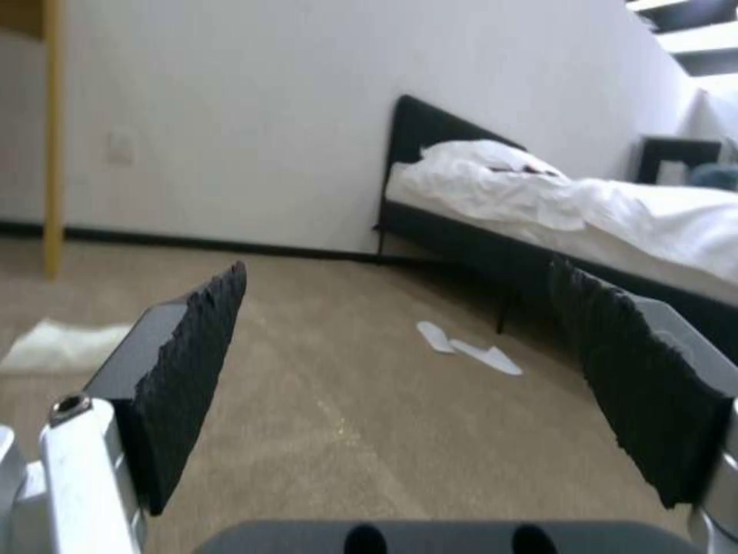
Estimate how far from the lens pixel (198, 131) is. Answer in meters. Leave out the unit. 1.81
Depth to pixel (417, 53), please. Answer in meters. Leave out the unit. 2.39
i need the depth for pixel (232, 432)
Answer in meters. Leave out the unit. 0.75
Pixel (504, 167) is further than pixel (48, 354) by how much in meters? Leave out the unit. 1.41
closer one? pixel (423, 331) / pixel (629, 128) pixel (423, 331)
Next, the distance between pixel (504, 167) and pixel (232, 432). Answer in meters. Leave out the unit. 1.93
